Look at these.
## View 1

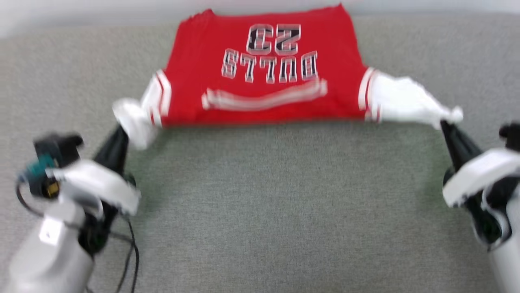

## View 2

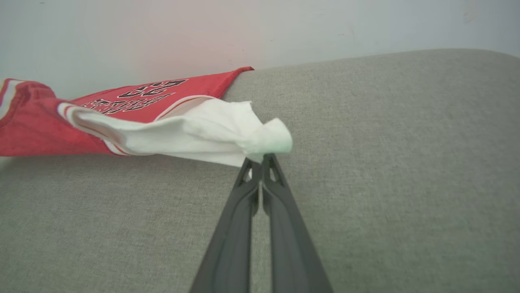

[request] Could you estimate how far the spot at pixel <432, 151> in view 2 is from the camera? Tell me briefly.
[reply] Maybe 16.3 centimetres.
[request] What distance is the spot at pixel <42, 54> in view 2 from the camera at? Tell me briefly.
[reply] Estimated at 50.5 centimetres.
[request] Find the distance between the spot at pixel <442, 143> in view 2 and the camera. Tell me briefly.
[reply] The depth is 16.6 centimetres.
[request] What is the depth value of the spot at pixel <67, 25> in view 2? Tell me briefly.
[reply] Roughly 43.9 centimetres from the viewpoint.
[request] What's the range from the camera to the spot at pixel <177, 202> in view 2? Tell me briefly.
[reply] 17.5 centimetres from the camera.
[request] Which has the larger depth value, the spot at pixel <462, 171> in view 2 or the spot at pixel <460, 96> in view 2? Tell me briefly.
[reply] The spot at pixel <460, 96> in view 2 lies farther out.
